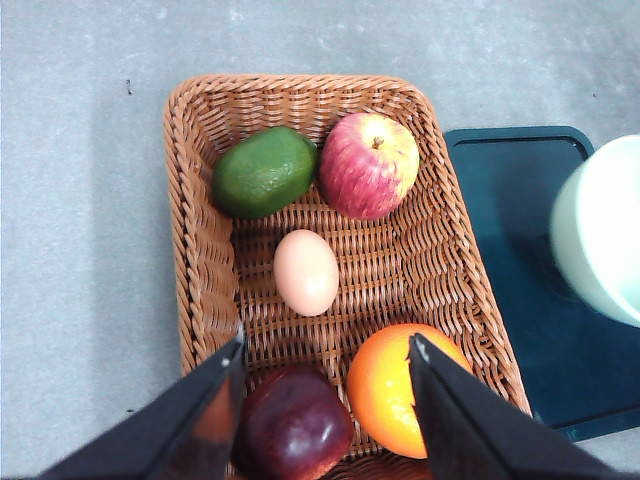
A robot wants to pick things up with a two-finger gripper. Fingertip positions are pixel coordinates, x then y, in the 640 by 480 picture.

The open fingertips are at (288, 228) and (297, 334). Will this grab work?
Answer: Yes

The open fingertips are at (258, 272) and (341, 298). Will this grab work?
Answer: Yes

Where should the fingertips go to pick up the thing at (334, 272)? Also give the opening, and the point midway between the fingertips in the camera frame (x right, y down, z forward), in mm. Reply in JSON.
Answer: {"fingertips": [[256, 277], [345, 280]], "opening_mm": 65, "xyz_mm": [-22, 28, 324]}

